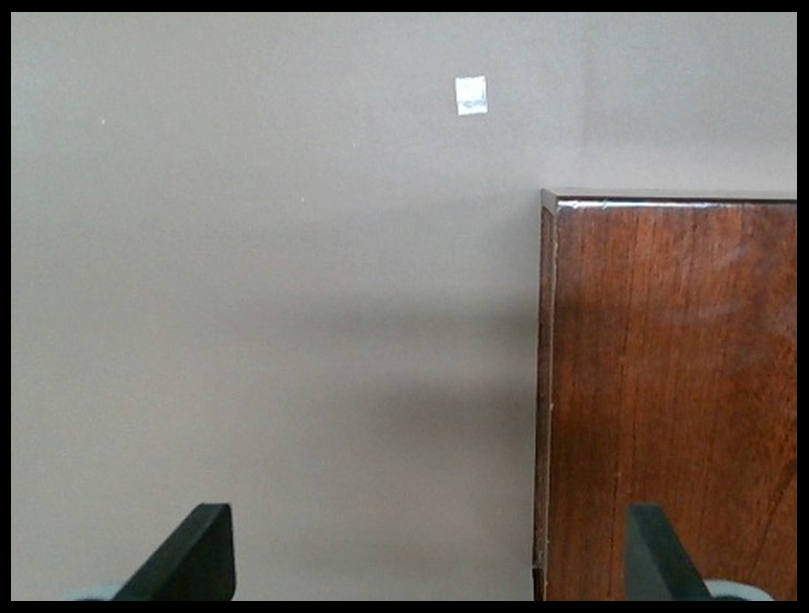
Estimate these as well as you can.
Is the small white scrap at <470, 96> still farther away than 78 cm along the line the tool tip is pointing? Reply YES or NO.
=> NO
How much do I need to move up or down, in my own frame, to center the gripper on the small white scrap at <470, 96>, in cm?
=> up 17.1
